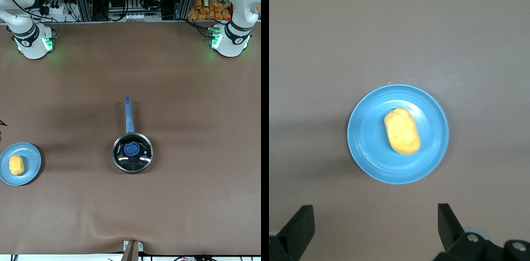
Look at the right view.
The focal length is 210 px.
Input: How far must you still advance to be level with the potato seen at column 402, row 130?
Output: 8.7 inches.
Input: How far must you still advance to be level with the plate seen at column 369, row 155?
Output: 10.4 inches.
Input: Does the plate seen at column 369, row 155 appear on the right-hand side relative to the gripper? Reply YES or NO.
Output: NO.
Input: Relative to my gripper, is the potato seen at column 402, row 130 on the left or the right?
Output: Right.
